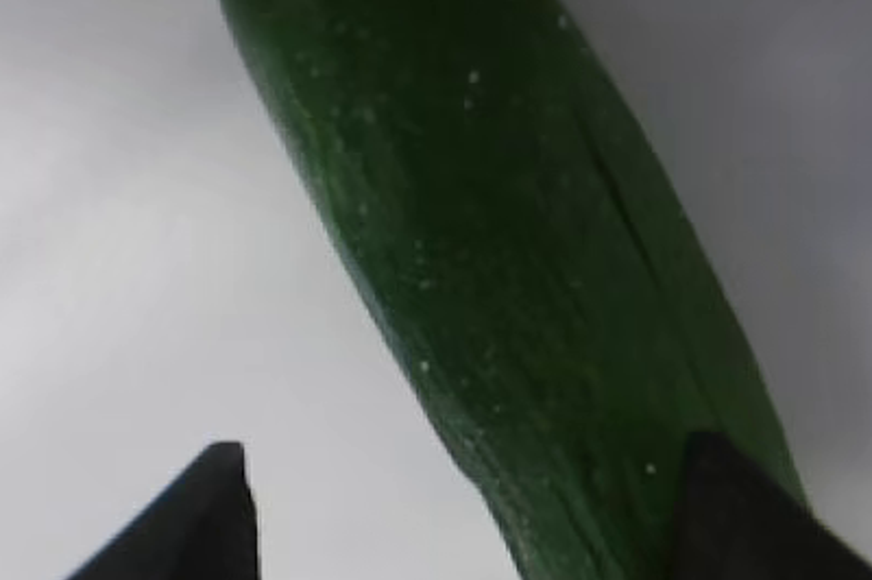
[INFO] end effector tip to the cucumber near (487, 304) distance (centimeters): 2.5
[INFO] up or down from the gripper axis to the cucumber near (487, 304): up
